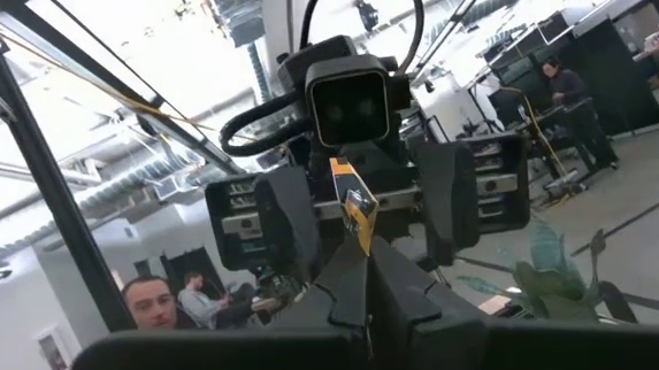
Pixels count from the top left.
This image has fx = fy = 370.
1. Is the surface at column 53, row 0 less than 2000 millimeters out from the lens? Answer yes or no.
no
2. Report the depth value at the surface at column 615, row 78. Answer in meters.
approx. 4.534 meters
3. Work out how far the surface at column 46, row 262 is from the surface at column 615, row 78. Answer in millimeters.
approx. 6690 millimeters
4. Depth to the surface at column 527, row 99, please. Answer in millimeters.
approx. 4585 millimeters
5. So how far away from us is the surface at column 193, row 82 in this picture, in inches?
approx. 144.4 inches
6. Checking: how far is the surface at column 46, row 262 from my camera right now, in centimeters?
approx. 361.4 centimeters
